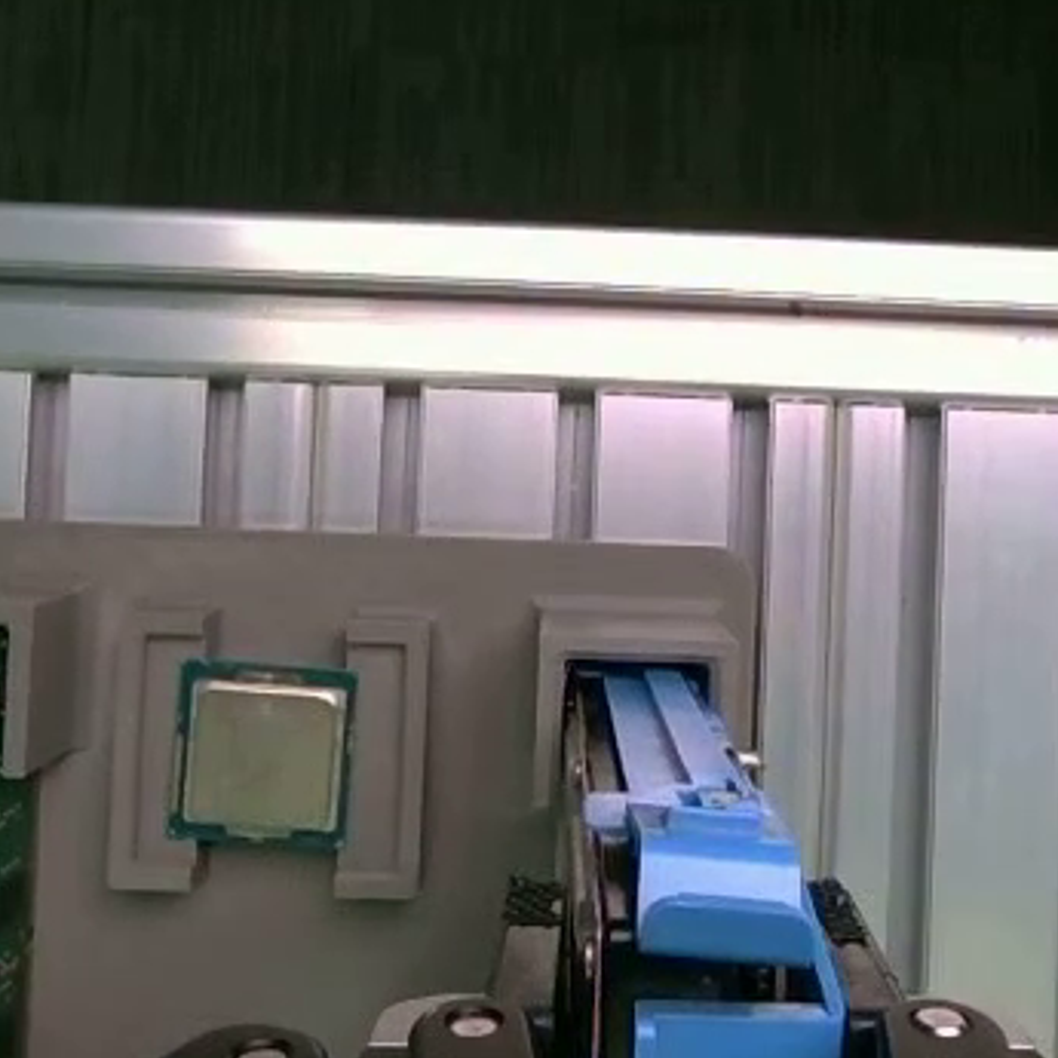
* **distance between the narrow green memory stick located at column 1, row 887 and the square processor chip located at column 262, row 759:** 58mm
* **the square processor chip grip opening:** 35mm
